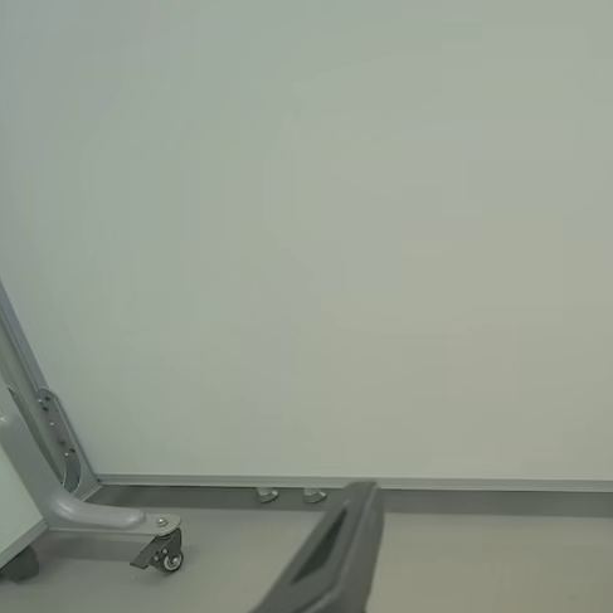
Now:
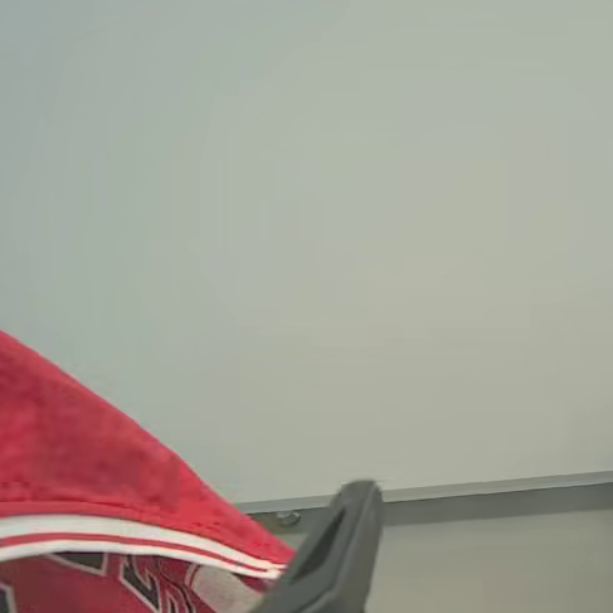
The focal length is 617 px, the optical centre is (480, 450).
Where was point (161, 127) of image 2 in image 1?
[244, 114]
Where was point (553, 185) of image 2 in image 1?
[604, 203]
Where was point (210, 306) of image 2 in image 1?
[268, 286]
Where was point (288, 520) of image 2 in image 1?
[314, 498]
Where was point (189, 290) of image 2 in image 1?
[249, 268]
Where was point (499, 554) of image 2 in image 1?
[514, 549]
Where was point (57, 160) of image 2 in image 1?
[141, 134]
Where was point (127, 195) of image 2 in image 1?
[203, 174]
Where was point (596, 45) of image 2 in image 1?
out of view
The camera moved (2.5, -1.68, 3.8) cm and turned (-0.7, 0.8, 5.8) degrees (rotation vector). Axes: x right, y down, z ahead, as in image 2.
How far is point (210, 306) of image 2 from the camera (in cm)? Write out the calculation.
In image 1: (268, 286)
Lens distortion: small
Corrected for the turn = (268, 286) rotated by (0.7, -0.8, -5.8) degrees = (242, 300)
Parallax in x = 242 - 210 = 32 px
Pixels from centre = 242 - 480 = -238 px
Depth = (focal length · move right - pixels from centre · move ahead) / parallax = (617 · 2.5 - (-238) · 3.8) / 32 = (1542.5 - (-904.4)) / 32 = 2446.9 / 32 = 76.5 cm
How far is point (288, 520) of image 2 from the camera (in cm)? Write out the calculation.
In image 1: (314, 498)
Lens distortion: small
Corrected for the turn = (314, 498) rotated by (0.7, -0.8, -5.8) degrees = (310, 508)
Parallax in x = 310 - 288 = 22 px
Pixels from centre = 310 - 480 = -170 px
Depth = (focal length · move right - pixels from centre · move ahead) / parallax = (617 · 2.5 - (-170) · 3.8) / 22 = (1542.5 - (-646)) / 22 = 2188.5 / 22 = 99.5 cm
